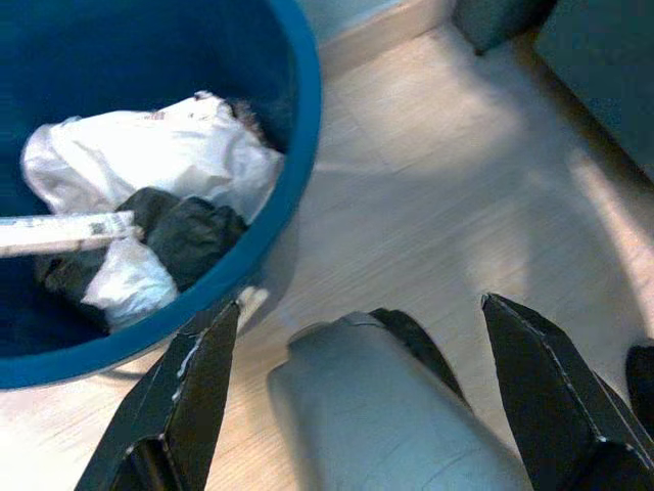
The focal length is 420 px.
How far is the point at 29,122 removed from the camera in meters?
0.377

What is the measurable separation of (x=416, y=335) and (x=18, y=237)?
26.0cm

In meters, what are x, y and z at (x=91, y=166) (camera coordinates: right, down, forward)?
(-0.200, -0.067, 0.351)

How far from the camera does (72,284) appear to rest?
360mm

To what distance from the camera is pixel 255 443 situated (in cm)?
45.7

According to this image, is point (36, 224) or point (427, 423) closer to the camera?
point (427, 423)

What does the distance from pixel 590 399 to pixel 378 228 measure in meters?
0.469

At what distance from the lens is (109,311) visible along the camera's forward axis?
317 millimetres

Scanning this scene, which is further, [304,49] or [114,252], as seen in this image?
[114,252]

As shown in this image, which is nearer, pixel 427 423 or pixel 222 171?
pixel 427 423

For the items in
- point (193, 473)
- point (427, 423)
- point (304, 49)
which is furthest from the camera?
point (304, 49)

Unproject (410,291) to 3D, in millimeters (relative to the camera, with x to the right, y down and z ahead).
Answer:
(98, 55, 514)

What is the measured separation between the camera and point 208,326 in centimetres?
9.1

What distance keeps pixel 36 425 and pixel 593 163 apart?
765 mm

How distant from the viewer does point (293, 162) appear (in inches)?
8.96

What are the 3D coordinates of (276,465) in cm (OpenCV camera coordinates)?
(-5.7, 23.7, 45.2)

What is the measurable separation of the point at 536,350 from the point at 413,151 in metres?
0.516

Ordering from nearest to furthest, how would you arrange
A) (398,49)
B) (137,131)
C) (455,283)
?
(137,131), (455,283), (398,49)

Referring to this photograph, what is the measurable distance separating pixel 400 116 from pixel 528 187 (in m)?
0.200

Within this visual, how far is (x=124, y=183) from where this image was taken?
0.350 meters

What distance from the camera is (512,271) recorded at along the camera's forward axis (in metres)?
0.527

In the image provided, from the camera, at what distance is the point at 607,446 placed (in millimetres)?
65

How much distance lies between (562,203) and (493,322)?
20.90 inches
